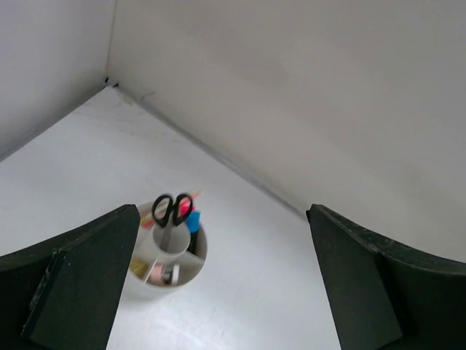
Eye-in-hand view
What depth does the camera see the blue cap at, in metres?
0.482 m
sideways move needed to align with the blue cap, in metres?
left by 0.064 m
